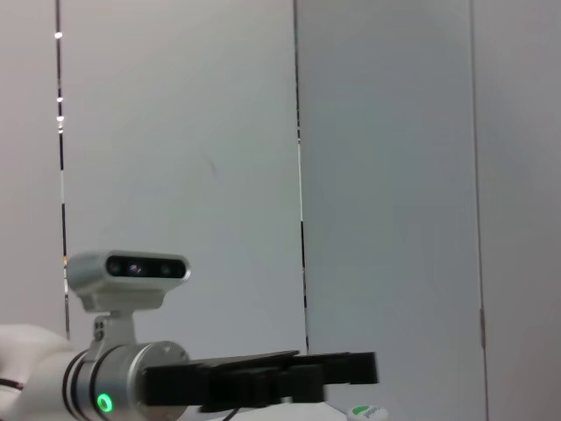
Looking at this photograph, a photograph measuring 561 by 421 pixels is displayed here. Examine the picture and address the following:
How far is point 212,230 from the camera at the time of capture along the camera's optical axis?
0.92m

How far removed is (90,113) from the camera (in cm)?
84.6

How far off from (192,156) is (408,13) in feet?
1.35

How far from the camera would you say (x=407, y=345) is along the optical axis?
75.0 cm

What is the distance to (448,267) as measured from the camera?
0.67m

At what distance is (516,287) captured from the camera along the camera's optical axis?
585 mm

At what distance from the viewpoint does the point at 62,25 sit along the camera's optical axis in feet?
2.74

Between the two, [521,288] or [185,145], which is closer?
[521,288]

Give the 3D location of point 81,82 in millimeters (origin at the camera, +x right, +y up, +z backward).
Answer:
(-321, 203, -842)

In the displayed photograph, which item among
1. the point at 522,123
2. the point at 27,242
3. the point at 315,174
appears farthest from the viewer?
the point at 315,174

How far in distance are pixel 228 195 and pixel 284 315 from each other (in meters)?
0.24

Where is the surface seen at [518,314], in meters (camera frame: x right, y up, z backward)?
(0.253, -0.112, -0.584)

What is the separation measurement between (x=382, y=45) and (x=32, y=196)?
0.57 metres

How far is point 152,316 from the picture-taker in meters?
0.88

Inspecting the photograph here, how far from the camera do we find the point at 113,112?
859 millimetres

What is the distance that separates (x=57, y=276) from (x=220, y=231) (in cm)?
26.7

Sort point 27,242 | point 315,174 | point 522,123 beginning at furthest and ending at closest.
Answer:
point 315,174, point 27,242, point 522,123

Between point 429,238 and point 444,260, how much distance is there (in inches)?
1.52

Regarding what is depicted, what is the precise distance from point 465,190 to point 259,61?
482 millimetres

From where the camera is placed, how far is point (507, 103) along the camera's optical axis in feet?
1.93

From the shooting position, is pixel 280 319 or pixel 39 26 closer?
pixel 39 26

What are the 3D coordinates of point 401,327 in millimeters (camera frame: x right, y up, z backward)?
(163, -165, -758)

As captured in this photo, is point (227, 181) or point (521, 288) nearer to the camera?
point (521, 288)
